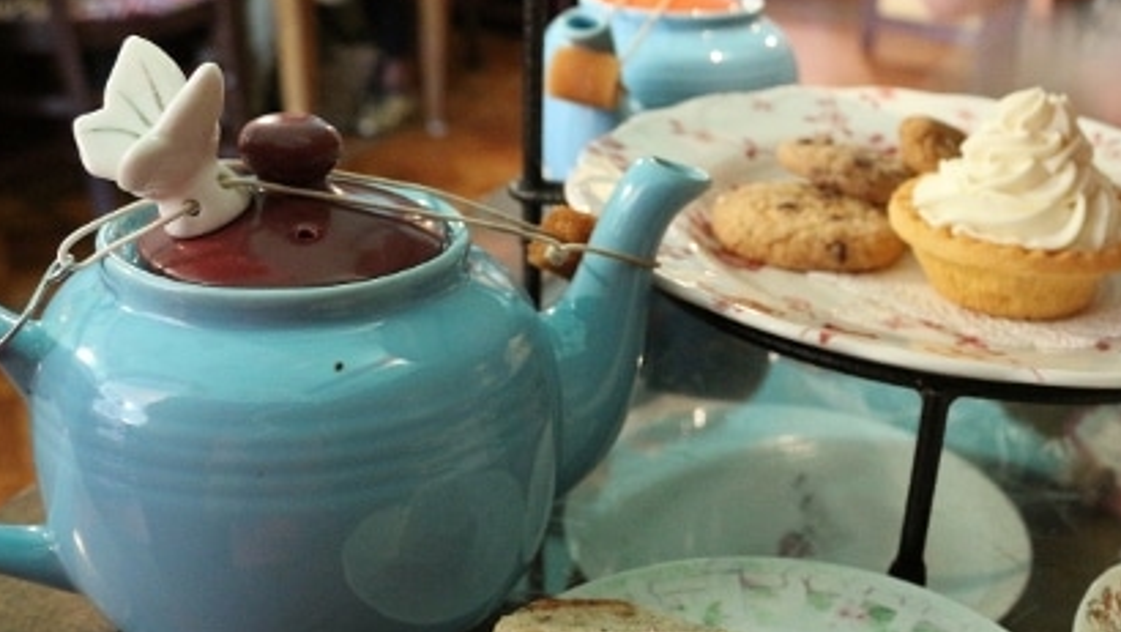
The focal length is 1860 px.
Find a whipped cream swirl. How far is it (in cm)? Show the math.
Location: (1026, 181)
Edge pixels: (925, 176), (1119, 195)
Apparent size = √((1119 - 925)² + (195 - 176)²) = 195 px
Physical size ≈ 5.8 cm
Depth = focal length · physical size / apparent size = 1860 · 5.8 / 195 = 55.3 cm
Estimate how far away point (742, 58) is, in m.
0.668
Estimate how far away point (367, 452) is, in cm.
39.3
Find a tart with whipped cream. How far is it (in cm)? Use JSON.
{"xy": [1021, 214], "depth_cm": 54.5}
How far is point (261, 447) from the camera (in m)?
0.385
